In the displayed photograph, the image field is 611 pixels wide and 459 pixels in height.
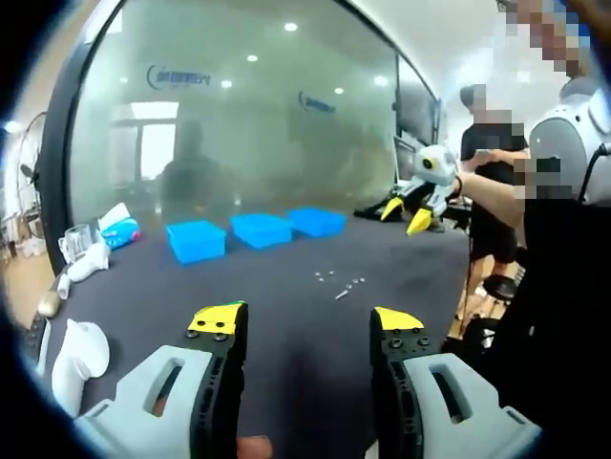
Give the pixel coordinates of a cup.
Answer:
(74, 243)

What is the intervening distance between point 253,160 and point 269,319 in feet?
2.04

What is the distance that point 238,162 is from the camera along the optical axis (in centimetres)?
67.6

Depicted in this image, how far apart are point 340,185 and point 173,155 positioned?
81.2 cm

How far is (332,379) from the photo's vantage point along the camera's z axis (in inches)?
5.82

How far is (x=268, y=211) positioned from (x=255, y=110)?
1.342ft

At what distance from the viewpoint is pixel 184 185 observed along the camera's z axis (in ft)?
1.85

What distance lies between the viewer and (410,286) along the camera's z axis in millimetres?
316

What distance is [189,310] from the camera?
22.3 cm

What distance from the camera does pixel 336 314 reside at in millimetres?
252

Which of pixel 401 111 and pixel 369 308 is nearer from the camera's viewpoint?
pixel 369 308

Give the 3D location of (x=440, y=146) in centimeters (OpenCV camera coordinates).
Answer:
(23.7, -13.9, 30.2)

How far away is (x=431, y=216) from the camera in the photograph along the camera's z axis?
1.005 ft

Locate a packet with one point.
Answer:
[120, 229]

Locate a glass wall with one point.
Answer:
(239, 124)

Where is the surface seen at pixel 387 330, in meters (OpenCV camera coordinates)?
(0.034, 0.048, 0.077)

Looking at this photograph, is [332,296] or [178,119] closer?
[332,296]

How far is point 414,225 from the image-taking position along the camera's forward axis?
0.30 meters

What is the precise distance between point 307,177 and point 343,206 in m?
0.30

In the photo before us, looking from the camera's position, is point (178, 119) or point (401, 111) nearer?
point (178, 119)
